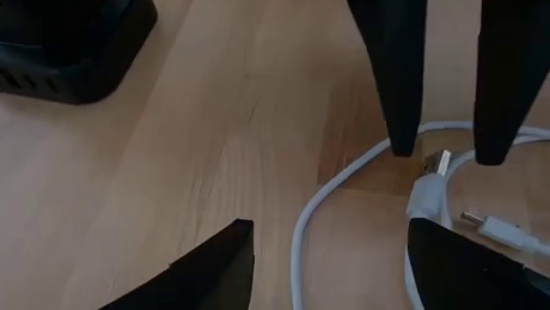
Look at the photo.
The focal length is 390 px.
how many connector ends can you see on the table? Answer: there are two connector ends in view.
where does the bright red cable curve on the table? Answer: the cable is white, not red
Tell me the distance from the camera to the spot at (258, 54). Measure in metres. Answer: 0.207 meters.
distance the plug at (433, 166) and the spot at (478, 176)
Measure in metres. Answer: 0.024 meters.
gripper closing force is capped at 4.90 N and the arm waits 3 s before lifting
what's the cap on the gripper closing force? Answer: 4.90 N
How much further away from here is the spot at (305, 6) than the plug at (433, 166), in metres? Answer: 0.070 meters.
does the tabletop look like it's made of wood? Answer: yes, it has a visible wood grain.
